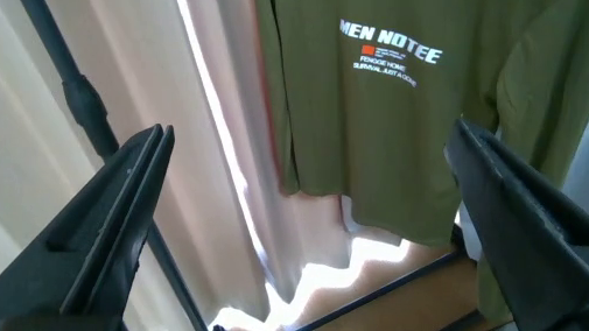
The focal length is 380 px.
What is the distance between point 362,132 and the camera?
0.621 metres

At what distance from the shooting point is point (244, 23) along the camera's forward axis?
1.900 ft

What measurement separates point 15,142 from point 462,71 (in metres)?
0.634

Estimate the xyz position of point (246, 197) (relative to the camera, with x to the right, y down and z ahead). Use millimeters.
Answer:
(-98, 65, 776)

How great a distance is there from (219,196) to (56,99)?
333 mm

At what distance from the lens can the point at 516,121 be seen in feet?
1.497

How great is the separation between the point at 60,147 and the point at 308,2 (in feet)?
1.399

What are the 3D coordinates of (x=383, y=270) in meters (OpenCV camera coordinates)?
(0.250, 0.298, 1.090)

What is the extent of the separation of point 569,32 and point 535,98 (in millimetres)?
77

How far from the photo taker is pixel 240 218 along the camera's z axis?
0.795 m

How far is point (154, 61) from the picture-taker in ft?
1.858

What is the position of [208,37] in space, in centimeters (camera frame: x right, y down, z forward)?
(-13.0, -19.3, 56.0)

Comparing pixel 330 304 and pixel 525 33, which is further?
pixel 330 304

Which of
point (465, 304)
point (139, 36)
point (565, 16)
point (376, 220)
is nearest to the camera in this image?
point (565, 16)

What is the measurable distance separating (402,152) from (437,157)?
0.185 feet

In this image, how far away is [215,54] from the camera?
581mm

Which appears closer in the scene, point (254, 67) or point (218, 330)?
point (254, 67)

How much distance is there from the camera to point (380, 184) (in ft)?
2.231

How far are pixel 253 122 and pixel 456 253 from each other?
768mm

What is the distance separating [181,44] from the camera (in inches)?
21.50

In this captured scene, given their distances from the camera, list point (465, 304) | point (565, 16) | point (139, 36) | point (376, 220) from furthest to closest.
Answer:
1. point (465, 304)
2. point (376, 220)
3. point (139, 36)
4. point (565, 16)

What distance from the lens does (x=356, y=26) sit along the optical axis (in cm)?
51.3

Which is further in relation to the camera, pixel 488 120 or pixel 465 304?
pixel 465 304
